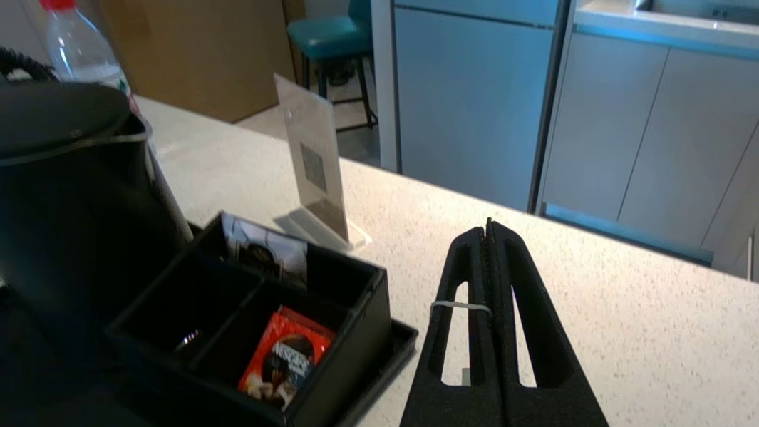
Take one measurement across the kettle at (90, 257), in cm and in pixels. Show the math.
Actual size ≈ 21.0 cm
Edge pixels: (90, 84), (90, 363)
Size in pixels = 363 − 84 = 279 px
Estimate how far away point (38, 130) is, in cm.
27.9
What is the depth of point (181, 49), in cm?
227.8
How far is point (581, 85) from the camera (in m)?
1.41
